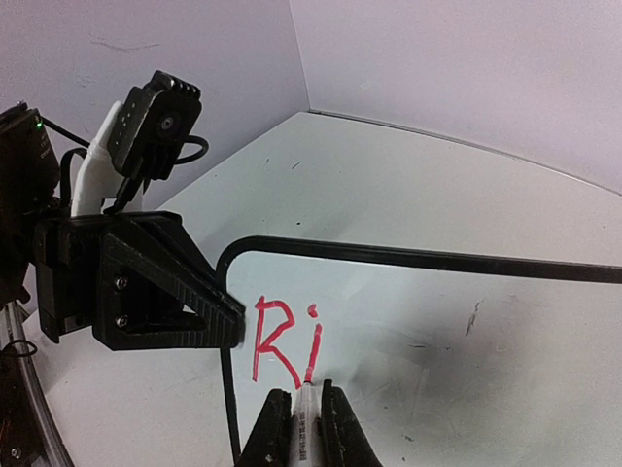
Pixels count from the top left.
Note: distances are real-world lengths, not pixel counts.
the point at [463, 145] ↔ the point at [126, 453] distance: 635 millimeters.
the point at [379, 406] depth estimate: 129 millimeters.
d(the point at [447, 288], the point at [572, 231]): 368 millimeters.
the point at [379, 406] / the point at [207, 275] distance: 98 millimeters.
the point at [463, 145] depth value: 517 millimeters.
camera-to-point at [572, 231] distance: 336 millimeters.
